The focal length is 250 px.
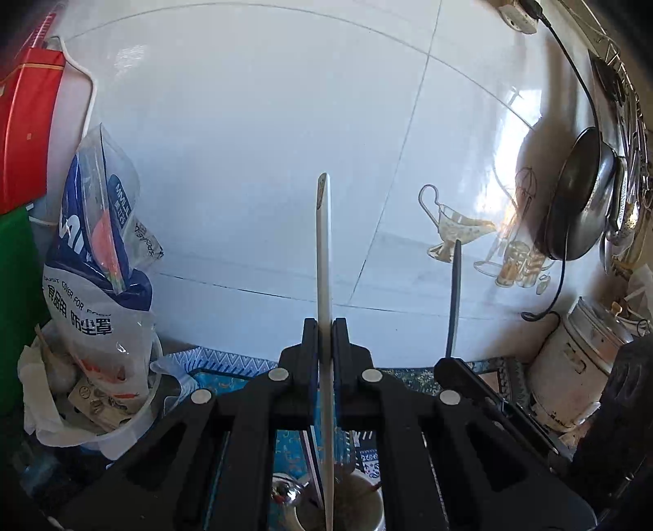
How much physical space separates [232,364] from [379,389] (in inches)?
11.21

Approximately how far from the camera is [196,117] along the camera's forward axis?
17.3cm

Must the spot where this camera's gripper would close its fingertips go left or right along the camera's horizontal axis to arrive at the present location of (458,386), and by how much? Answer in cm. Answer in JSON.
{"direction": "right", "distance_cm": 8.0}

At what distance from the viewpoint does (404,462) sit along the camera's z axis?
0.043 metres

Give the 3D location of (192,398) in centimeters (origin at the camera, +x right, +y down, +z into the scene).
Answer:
(-4.1, 4.2, 6.1)

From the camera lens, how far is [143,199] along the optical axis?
196 millimetres

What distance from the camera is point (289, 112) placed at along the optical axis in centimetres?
18.6

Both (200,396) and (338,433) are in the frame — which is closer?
(200,396)

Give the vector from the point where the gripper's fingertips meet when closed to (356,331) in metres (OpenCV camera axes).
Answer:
(0.038, 0.051, 0.180)

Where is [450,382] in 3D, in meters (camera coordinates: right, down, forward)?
(0.076, 0.074, 0.129)

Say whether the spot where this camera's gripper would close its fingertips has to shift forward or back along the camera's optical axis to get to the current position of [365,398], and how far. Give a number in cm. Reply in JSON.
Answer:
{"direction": "back", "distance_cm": 5.9}

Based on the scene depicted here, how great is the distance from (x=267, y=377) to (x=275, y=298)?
197 millimetres

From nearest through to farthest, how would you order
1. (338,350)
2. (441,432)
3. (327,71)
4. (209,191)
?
1. (441,432)
2. (338,350)
3. (327,71)
4. (209,191)

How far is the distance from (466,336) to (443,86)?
364 mm

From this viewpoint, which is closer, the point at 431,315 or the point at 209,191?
the point at 209,191

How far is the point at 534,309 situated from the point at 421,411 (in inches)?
19.74

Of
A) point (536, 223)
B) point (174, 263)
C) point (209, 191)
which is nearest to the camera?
point (209, 191)

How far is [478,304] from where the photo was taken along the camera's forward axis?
12.91 inches

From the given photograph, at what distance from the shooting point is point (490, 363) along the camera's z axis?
1.344ft

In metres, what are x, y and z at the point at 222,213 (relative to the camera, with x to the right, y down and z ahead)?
(-0.098, -0.047, 0.219)

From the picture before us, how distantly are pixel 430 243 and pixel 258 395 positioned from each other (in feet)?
0.817

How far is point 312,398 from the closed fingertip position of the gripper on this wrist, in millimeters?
59

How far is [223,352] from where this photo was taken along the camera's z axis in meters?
0.296

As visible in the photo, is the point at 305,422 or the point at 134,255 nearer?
the point at 305,422

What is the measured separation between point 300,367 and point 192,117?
0.718 feet

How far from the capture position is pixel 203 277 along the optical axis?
0.246 meters

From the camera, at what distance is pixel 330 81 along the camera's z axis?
17.7cm
